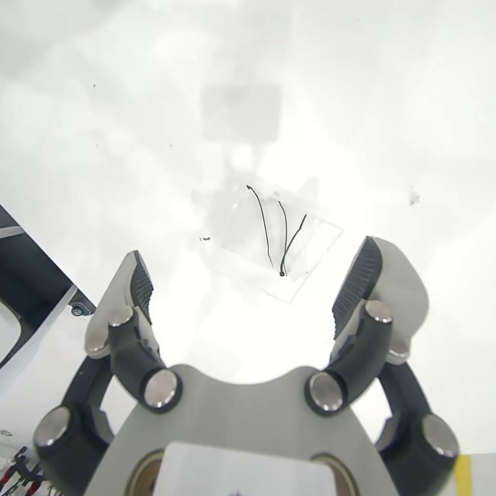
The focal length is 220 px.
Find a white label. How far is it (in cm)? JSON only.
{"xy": [197, 476], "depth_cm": 4.3}
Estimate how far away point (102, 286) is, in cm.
29.1
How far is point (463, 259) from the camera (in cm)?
21.9
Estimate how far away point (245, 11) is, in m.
0.157
